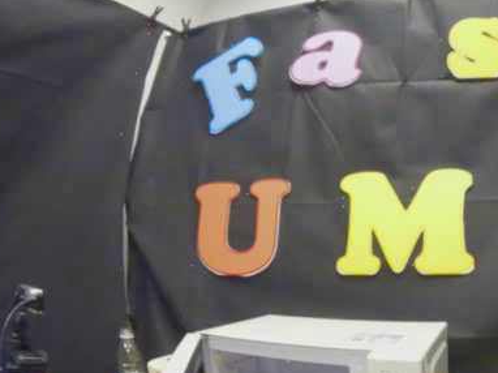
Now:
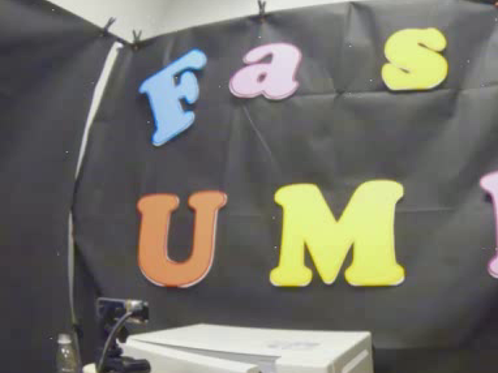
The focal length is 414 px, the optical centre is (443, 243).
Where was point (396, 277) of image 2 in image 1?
[467, 266]
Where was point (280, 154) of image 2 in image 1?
[345, 142]
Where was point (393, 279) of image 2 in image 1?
[463, 268]
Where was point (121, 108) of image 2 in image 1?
[174, 97]
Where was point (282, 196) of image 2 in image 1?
[348, 184]
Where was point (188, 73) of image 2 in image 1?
[244, 61]
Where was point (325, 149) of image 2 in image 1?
[391, 137]
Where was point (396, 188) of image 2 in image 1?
[465, 177]
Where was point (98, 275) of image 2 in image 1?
[155, 266]
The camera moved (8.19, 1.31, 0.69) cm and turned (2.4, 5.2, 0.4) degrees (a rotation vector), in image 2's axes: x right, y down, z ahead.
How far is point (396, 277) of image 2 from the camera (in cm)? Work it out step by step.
In image 1: (467, 266)
Lens distortion: small
Without the rotation = (467, 266) rotated by (-2.4, -5.2, -0.4) degrees = (430, 283)
Parallax in x = 430 - 396 = 34 px
Pixels from centre = 430 - 443 = -13 px
Depth = (focal length * move right - pixels from centre * move ahead) / parallax = (414 * 8.19 - (-13) * 0.69) / 34 = (3390.66 - (-8.97)) / 34 = 3399.63 / 34 = 100.0 cm
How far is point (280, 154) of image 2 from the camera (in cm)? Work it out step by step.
In image 1: (345, 142)
Lens distortion: too large to triangulate
Depth ~ 103.5 cm
